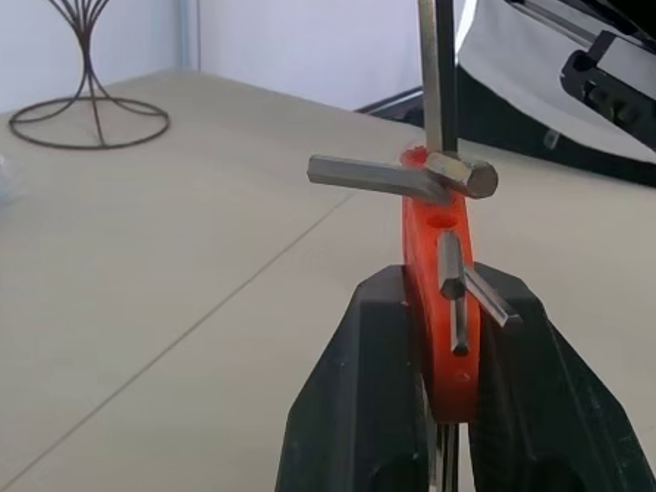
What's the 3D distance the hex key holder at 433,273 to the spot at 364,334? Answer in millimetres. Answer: 13 millimetres
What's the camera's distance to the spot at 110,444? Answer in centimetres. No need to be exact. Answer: 29 centimetres
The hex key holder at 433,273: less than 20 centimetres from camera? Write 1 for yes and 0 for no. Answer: 1
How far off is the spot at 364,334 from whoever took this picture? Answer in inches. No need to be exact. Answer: 3 inches
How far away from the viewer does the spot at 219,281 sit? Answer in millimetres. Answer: 420 millimetres
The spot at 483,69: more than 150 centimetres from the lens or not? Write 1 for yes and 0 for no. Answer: 0
